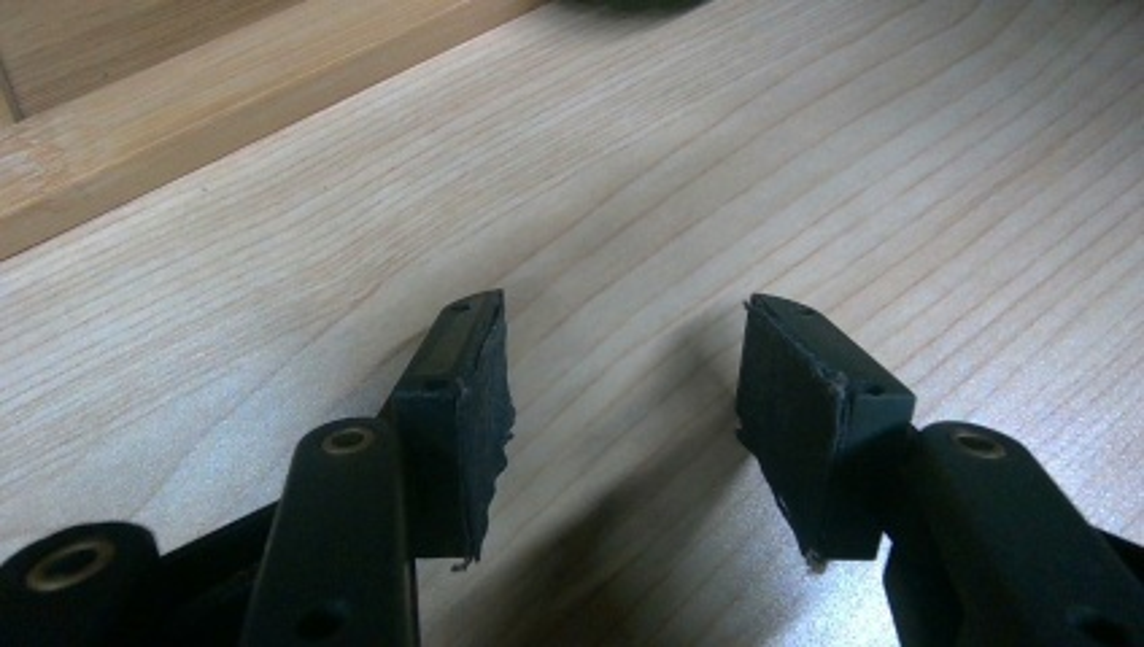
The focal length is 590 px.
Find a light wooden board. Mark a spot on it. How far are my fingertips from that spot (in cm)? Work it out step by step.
Where the fingertips would meet: pixel (622, 362), depth ≈ 11.4 cm
Light wooden board: pixel (90, 155), depth ≈ 11.6 cm
Forward = object depth − fingertip depth = 11.6 − 11.4 = 0.2 cm
Right of the fingertips ≈ -10.5 cm
Down from the fingertips ≈ -4.1 cm
Total distance = √(forward² + right² + down²) = √(0.2² + (-10.5)² + (-4.1)²) = 11.3 cm
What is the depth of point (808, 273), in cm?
11.9
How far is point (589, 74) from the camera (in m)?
0.137
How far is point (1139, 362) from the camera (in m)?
0.113
